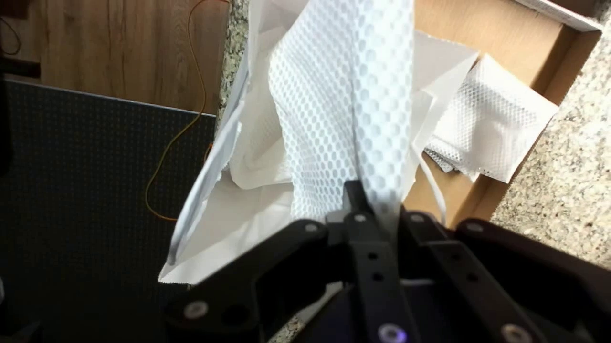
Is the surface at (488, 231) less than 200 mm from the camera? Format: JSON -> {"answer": true}
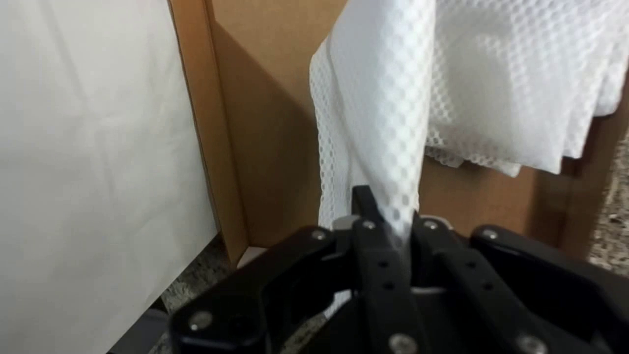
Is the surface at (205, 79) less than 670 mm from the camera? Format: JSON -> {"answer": true}
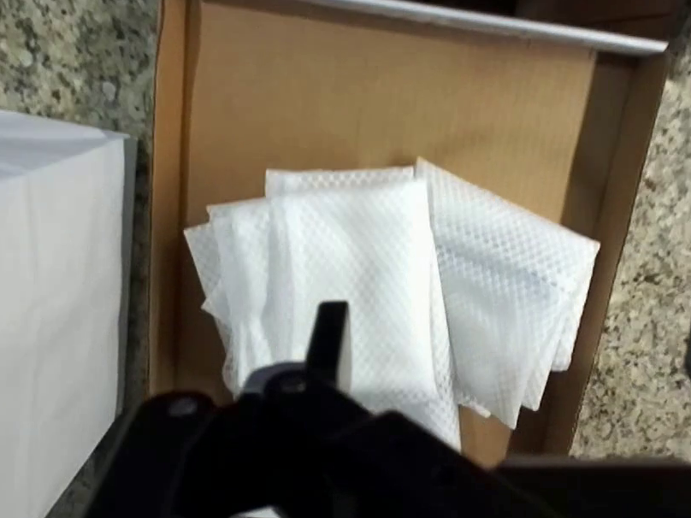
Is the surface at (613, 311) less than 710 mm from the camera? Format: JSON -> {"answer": true}
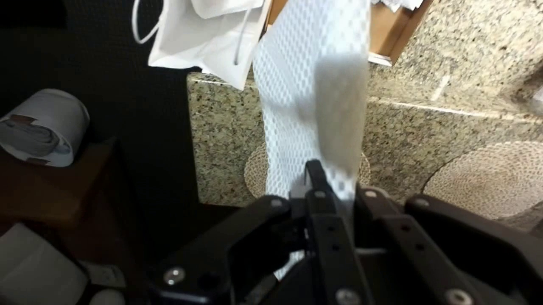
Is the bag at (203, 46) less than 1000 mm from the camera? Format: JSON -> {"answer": true}
